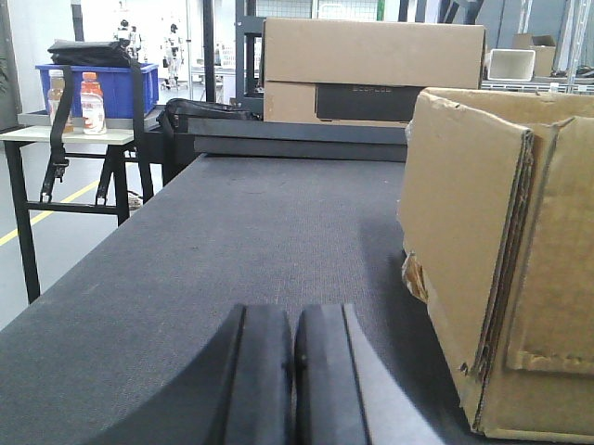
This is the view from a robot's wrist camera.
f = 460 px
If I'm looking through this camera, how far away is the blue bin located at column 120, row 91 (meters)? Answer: 1.371 m
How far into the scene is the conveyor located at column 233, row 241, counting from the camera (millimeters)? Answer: 579 mm
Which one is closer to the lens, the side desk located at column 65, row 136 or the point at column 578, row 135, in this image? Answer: the point at column 578, row 135
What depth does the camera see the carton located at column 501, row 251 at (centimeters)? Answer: 25.7 cm
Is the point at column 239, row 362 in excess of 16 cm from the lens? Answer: no
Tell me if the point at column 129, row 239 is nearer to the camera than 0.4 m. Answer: no
